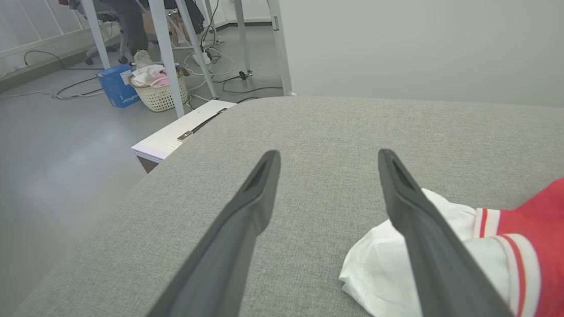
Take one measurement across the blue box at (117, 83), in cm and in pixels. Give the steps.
Real size ≈ 21.4 cm
Edges: (111, 67), (127, 106)
Apparent size = √((127 - 111)² + (106 - 67)²) = 42 px
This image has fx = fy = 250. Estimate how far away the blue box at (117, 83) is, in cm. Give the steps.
Depth = focal length · real size / apparent size = 250 · 21.4 / 42 = 127.4 cm
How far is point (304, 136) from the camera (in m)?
0.336
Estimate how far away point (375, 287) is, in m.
0.175
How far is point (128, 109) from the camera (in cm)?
137.2
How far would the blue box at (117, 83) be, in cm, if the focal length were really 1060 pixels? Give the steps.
Depth = focal length · real size / apparent size = 1060 · 21.4 / 42 = 540.1 cm
